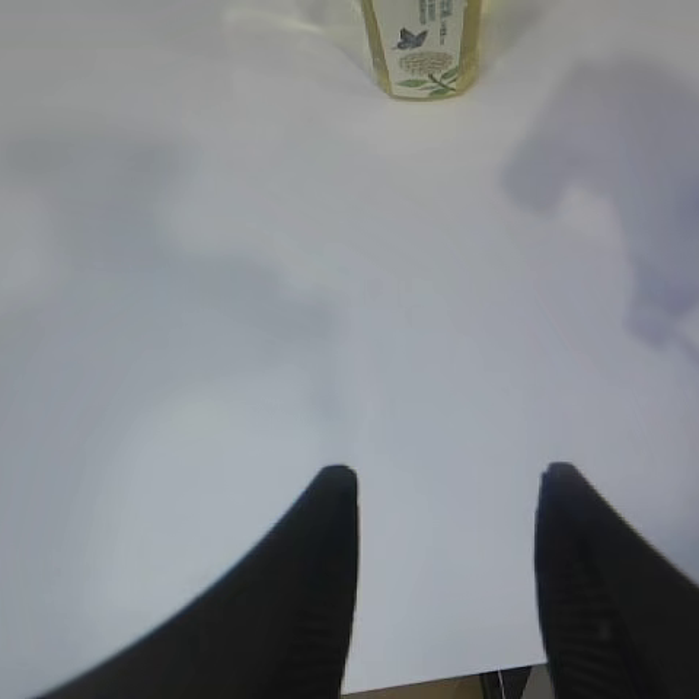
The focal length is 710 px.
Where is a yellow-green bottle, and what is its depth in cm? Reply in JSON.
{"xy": [424, 40], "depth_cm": 35.9}
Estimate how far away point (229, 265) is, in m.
0.42
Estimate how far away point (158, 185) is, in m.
0.42
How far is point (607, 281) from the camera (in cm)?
41.2
